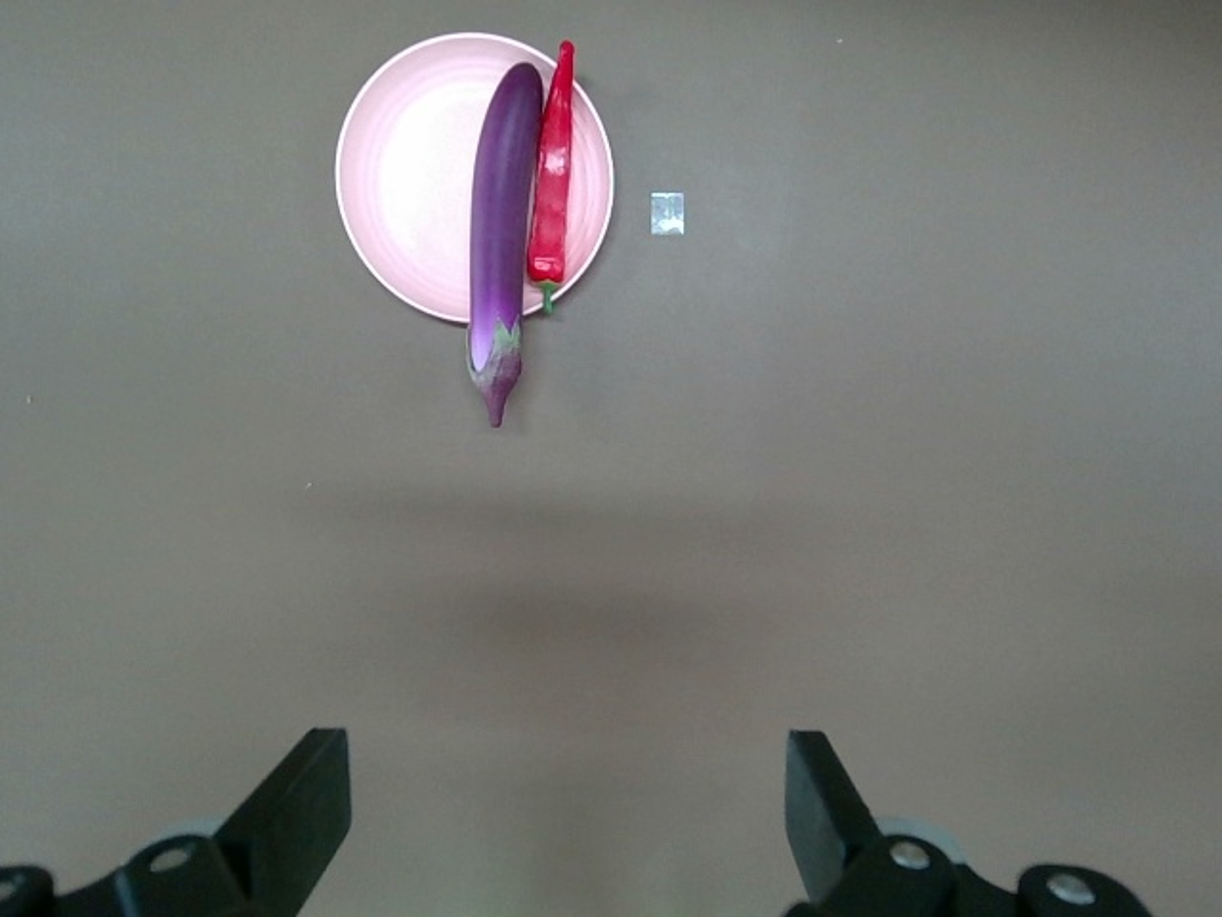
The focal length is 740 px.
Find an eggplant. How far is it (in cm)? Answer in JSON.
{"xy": [506, 151], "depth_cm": 49.2}
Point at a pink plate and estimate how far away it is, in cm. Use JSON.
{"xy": [405, 157], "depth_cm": 53.7}
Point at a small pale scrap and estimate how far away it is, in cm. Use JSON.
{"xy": [669, 201], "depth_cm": 54.9}
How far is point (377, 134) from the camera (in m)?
0.53
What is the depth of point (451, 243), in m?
0.55
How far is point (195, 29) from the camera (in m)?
0.52
